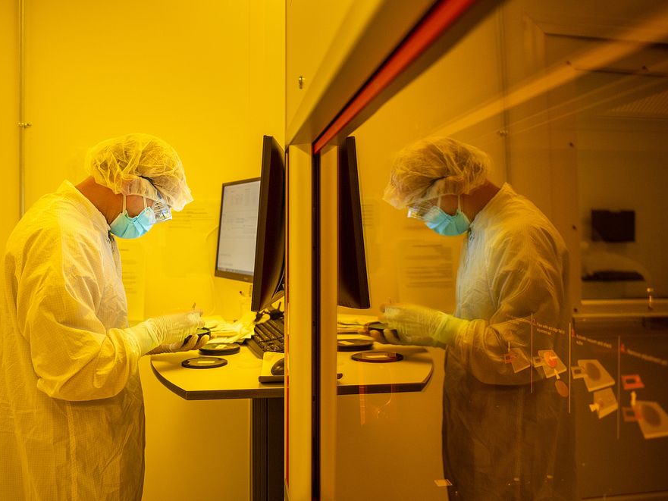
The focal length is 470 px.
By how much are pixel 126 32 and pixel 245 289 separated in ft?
4.31

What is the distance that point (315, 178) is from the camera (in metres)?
0.97

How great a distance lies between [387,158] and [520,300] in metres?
0.45

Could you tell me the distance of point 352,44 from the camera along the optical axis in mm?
467

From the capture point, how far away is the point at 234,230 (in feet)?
6.62

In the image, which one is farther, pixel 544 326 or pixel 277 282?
pixel 277 282

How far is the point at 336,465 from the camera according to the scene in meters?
0.98

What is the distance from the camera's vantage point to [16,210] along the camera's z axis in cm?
211

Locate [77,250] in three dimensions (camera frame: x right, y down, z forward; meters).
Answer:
(-0.67, 0.00, 1.26)

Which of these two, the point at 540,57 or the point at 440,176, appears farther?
the point at 440,176

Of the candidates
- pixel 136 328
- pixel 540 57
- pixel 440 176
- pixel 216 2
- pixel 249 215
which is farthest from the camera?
pixel 216 2

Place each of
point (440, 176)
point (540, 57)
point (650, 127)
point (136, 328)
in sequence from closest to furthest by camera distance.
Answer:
1. point (650, 127)
2. point (540, 57)
3. point (440, 176)
4. point (136, 328)

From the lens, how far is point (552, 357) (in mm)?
325

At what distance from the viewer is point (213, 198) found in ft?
7.47

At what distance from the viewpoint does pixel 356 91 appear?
618 mm

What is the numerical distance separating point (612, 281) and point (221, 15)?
244cm

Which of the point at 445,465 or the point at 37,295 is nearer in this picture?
the point at 445,465

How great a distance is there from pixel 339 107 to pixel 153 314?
1.80m

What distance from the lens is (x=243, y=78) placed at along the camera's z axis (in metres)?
2.30

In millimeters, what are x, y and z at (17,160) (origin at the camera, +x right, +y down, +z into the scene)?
(-1392, -398, 2123)

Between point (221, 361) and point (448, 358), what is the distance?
3.71 feet

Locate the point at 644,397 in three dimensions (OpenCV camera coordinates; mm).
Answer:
(152, 72, 228)

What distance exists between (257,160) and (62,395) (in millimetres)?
1410
